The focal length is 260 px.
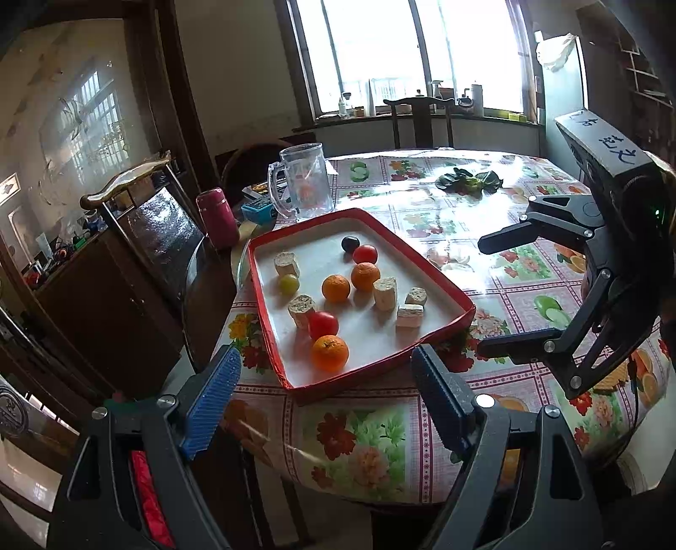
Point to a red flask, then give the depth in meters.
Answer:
[216, 217], 0.523 meters

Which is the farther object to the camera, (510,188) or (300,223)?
(510,188)

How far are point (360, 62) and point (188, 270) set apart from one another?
184.3 centimetres

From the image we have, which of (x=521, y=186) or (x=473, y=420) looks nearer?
(x=473, y=420)

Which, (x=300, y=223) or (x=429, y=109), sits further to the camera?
(x=429, y=109)

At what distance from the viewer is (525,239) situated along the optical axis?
0.525ft

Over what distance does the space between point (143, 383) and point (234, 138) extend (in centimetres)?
169.3

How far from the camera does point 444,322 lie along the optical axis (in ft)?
0.857

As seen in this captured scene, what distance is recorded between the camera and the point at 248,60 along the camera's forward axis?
1.272 meters

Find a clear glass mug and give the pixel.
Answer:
[302, 182]

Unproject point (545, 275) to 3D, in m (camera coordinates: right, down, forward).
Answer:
(0.320, -0.004, 0.276)

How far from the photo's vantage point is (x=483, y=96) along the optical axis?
4.260ft

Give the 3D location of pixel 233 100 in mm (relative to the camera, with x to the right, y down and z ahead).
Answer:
(-652, -1253, 1450)

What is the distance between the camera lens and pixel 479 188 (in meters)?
0.506

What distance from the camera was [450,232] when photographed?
1.308 ft

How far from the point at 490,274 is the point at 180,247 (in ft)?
2.564

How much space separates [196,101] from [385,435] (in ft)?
6.888

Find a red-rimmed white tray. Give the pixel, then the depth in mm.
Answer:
(317, 240), 440 mm

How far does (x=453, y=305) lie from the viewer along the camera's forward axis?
0.875ft

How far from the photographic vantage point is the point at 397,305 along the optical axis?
29.4 cm

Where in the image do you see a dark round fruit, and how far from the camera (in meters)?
[350,243], 0.385 meters
